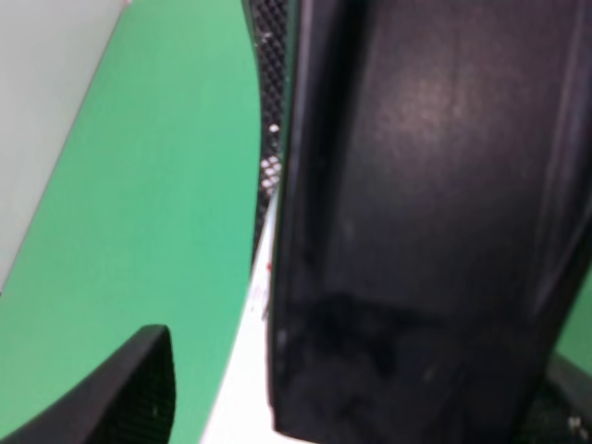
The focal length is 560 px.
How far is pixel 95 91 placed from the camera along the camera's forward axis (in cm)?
49.2
